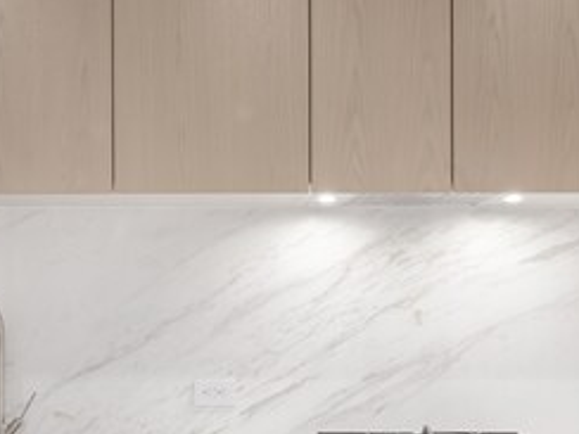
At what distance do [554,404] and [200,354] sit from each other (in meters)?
0.94

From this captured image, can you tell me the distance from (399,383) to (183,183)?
0.85 meters

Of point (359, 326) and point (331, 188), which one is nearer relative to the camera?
point (331, 188)

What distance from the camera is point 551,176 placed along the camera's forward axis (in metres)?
2.33

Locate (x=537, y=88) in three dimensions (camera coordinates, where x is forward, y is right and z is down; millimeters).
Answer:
(2346, 546, -280)

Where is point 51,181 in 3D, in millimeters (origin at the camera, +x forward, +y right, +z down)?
(2271, -528, -78)

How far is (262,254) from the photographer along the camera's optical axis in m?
2.72

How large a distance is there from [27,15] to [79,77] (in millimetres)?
179

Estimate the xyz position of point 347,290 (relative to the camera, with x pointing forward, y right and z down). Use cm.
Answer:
(272, 15, 20)

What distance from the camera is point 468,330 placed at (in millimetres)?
2726

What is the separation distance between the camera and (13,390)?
104 inches

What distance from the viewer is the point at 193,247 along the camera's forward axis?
2.70 meters

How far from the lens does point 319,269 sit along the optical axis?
2.72m

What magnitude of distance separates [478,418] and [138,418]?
2.93 feet

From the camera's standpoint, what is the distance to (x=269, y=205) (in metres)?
2.71

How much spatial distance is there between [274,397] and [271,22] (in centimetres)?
97

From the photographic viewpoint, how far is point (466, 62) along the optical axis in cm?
234

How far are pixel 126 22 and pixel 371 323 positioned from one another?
1005mm

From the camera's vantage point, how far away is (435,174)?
2.32 m

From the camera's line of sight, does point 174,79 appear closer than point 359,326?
Yes
